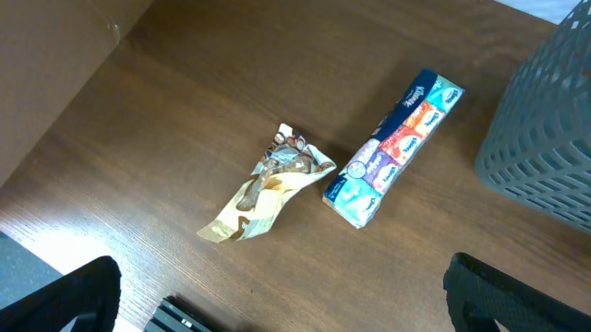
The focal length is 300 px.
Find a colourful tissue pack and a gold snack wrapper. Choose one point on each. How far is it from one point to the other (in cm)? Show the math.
Colourful tissue pack: pixel (355, 192), depth ≈ 41.8 cm
Gold snack wrapper: pixel (294, 165), depth ≈ 44.0 cm
Offset in the image plane ≈ 9.4 cm
Depth offset = 44.0 − 41.8 = 2.2 cm
Total distance = √(offset in the image plane² + depth offset²) = √(9.4² + 2.2²) = 9.7 cm
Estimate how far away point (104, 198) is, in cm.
49.2
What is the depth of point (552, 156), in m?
0.301
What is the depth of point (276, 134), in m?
0.508
